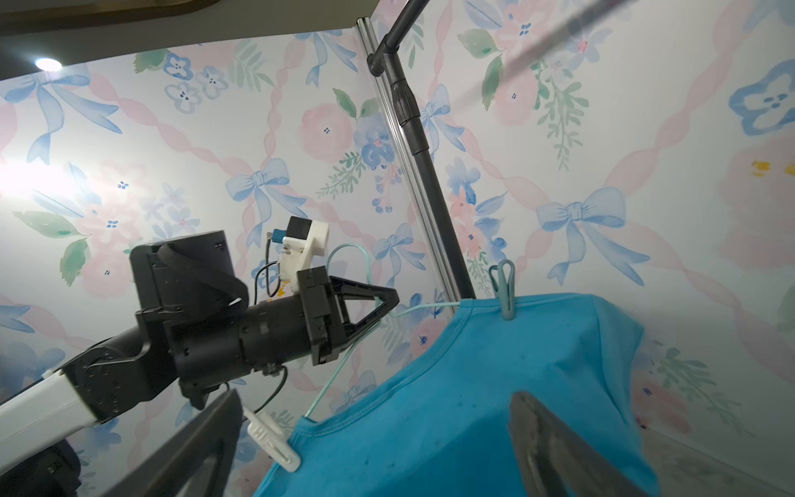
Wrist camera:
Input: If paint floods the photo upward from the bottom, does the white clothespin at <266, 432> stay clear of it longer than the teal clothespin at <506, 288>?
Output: no
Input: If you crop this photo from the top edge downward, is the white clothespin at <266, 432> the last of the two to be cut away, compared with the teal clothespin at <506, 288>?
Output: yes
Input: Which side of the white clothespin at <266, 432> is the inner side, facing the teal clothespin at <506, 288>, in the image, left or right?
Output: right
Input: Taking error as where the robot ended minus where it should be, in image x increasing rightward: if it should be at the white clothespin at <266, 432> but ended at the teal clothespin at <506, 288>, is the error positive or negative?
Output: positive
